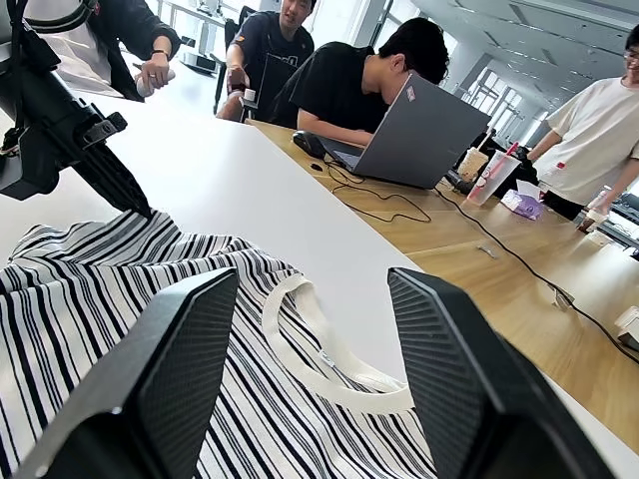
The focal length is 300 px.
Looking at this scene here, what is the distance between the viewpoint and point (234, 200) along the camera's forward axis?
17.10 inches

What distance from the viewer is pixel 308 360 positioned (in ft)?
0.83

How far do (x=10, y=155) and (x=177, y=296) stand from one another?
0.24 metres

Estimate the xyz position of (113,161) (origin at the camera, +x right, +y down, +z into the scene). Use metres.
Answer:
(-0.181, -0.084, 0.268)

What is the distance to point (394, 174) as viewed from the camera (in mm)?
836

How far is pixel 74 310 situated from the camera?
205 millimetres

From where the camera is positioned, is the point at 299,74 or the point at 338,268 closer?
the point at 338,268

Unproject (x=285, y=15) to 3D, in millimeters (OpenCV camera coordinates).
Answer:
(-145, -1048, 1317)

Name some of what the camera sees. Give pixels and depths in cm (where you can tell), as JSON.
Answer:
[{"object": "smooth white worktop", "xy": [229, 185], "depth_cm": 46.6}, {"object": "clear plastic drink cup", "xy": [493, 172]}, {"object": "open grey laptop", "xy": [419, 131], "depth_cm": 75.0}, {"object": "long wooden desk", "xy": [528, 299], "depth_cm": 56.9}]

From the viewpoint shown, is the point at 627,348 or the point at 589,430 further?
the point at 627,348

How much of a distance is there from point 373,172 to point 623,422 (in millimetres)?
653

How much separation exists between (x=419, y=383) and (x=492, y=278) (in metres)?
0.59

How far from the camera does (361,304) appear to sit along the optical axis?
354 millimetres

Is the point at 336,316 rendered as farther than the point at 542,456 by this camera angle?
Yes

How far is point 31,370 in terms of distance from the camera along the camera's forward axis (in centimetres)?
16.9

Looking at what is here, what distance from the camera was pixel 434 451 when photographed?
0.07 m

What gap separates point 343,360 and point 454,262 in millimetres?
396

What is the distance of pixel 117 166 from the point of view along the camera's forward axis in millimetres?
270
